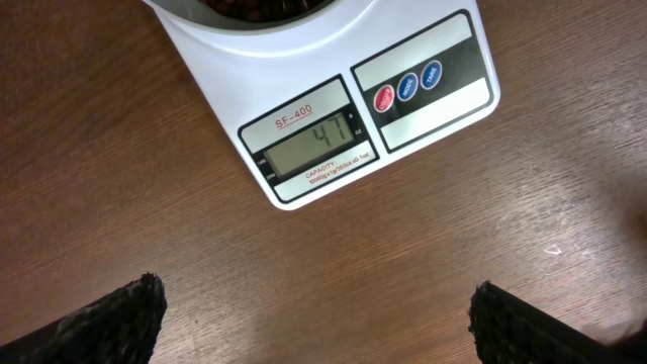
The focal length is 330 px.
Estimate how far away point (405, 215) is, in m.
0.227
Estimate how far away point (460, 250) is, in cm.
23.4
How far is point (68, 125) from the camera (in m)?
0.214
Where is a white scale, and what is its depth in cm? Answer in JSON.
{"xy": [340, 87], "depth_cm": 18.4}
